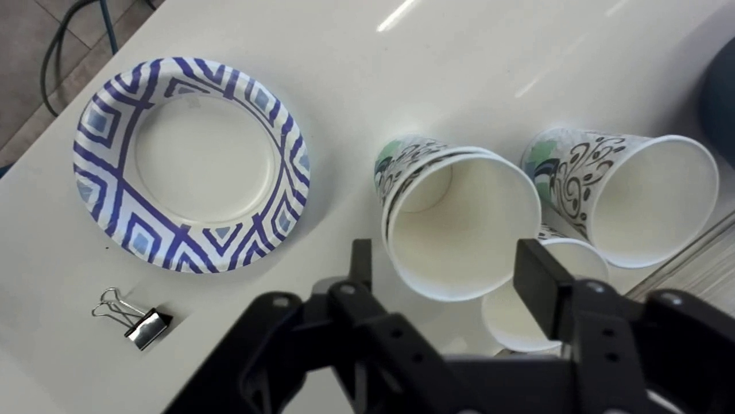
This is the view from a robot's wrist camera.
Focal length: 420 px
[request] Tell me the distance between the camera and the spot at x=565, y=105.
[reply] 34.9 cm
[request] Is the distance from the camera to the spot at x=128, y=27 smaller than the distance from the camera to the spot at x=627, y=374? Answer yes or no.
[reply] no
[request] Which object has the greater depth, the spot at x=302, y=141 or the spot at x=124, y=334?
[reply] the spot at x=124, y=334
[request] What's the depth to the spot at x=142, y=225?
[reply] 30.4 cm
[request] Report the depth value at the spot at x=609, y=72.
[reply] 34.4 cm
